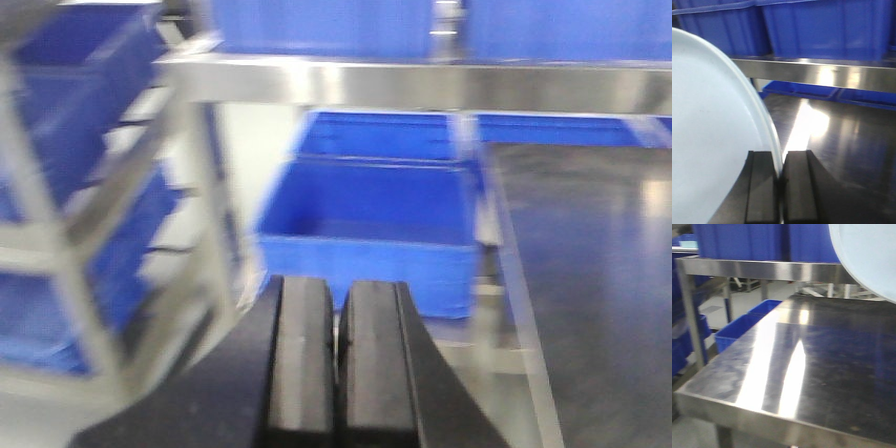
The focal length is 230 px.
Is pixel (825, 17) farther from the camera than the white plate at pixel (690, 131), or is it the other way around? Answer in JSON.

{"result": "pixel (825, 17)"}

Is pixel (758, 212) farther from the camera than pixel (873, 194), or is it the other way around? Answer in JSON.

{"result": "pixel (873, 194)"}

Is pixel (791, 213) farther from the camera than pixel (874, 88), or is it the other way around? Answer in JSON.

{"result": "pixel (874, 88)"}

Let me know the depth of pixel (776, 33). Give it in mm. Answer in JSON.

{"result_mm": 684}

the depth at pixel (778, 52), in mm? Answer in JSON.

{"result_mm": 707}

